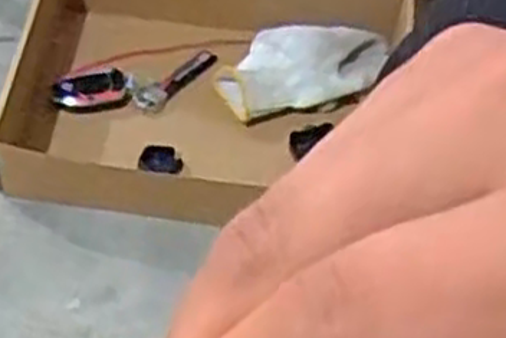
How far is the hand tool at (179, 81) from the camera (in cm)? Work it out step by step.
Edge pixels: (135, 104), (217, 59)
Real span parallel to the image plane ≈ 9.7 cm
Span in pixels = √((217 - 135)² + (104 - 59)²) = 94 px
Focal length ≈ 970 px
Distance = focal length · real span / span in pixels = 970 · 9.7 / 94 = 100.1 cm
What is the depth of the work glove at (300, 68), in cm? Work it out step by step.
Edge pixels: (214, 86), (387, 48)
Real span parallel to the image plane ≈ 18.1 cm
Span in pixels = √((387 - 214)² + (86 - 48)²) = 177 px
Distance = focal length · real span / span in pixels = 970 · 18.1 / 177 = 99.2 cm
